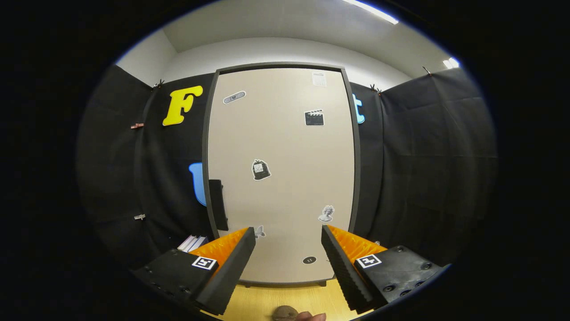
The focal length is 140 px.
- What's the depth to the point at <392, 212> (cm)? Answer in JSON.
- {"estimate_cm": 85.4}
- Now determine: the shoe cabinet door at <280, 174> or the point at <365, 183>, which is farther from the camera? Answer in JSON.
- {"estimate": "point at <365, 183>"}
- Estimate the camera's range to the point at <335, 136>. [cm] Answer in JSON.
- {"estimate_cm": 34.4}
